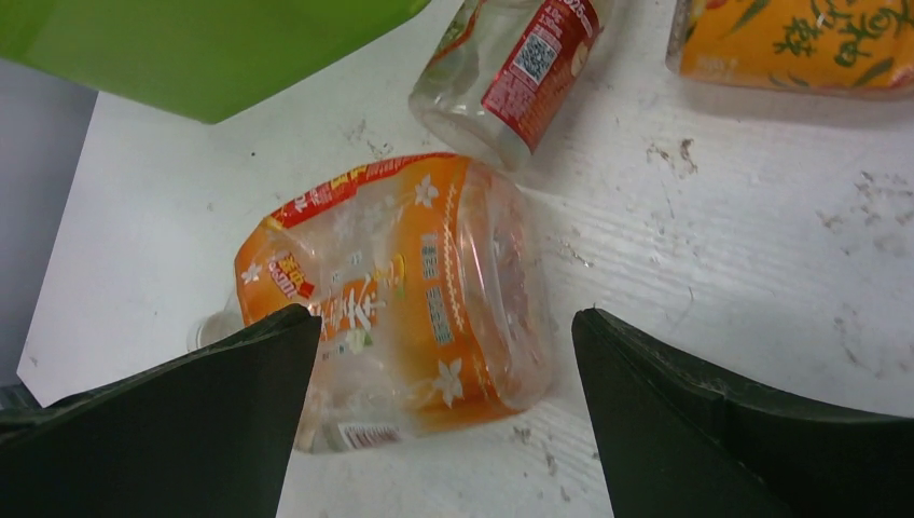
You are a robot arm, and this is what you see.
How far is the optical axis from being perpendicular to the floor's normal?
approximately 61°
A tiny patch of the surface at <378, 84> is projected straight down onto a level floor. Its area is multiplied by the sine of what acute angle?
approximately 90°
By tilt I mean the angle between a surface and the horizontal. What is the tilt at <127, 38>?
approximately 88°
